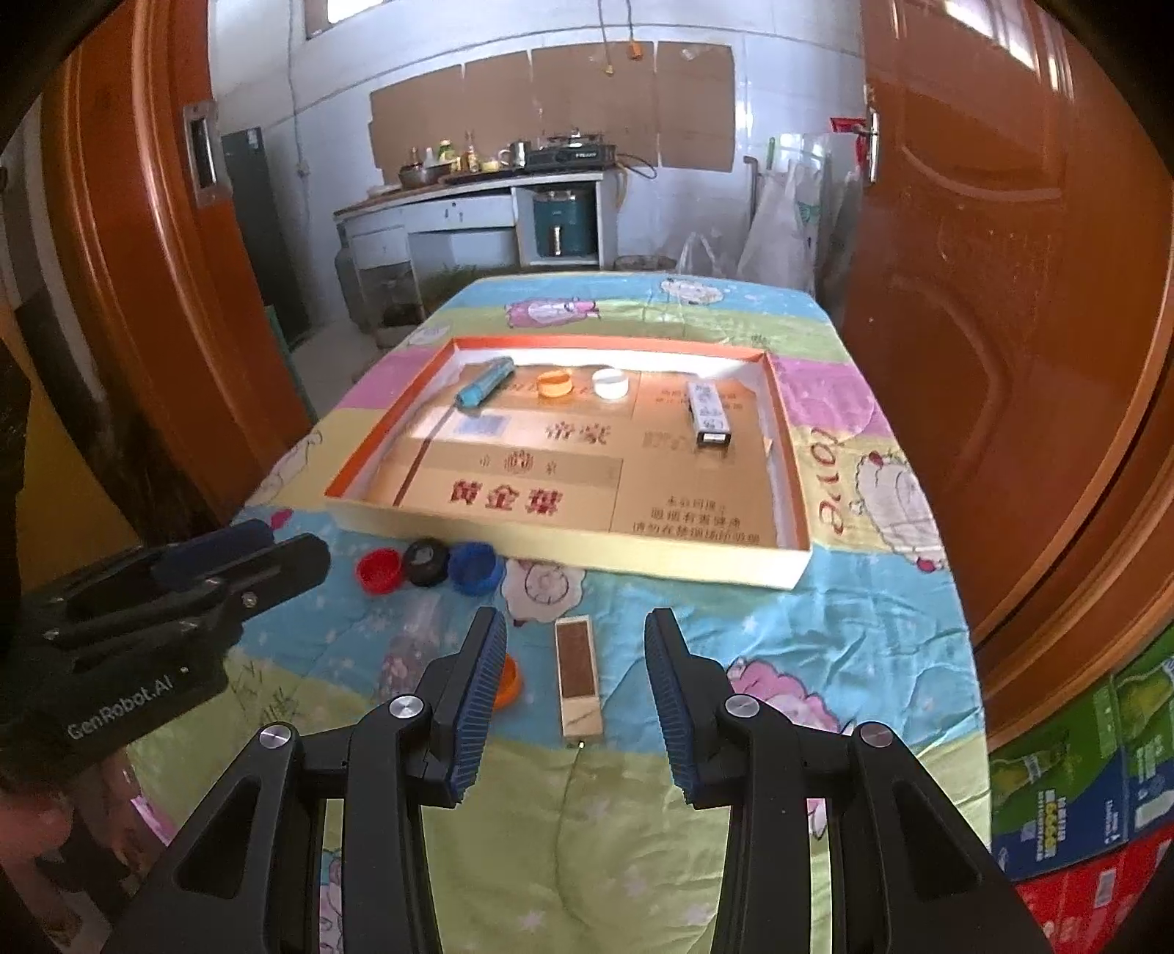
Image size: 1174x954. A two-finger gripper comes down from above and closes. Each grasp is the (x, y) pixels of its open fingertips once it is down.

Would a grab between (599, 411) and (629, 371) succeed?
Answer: No

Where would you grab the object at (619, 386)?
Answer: [[579, 390], [641, 389]]

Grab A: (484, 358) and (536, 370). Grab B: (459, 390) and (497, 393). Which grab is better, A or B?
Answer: B

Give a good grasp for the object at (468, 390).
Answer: [[456, 382], [511, 392]]

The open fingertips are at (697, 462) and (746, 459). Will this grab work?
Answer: No

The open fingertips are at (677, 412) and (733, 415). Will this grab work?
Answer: Yes

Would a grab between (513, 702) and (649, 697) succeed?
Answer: Yes

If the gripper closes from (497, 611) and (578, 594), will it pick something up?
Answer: No

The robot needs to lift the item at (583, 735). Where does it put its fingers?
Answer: [[538, 685], [621, 677]]

